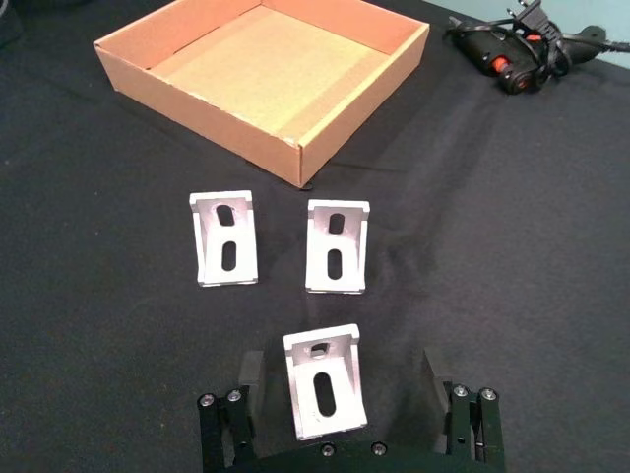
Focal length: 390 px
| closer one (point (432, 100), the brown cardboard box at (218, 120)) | The brown cardboard box at (218, 120) |
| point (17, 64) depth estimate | 35.0 cm |
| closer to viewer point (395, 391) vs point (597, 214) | Point (395, 391) |
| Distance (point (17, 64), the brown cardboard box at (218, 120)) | 22.5 cm |
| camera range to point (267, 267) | 24.5 cm |
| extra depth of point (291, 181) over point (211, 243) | 3.9 cm |
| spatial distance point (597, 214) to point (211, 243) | 27.7 cm |
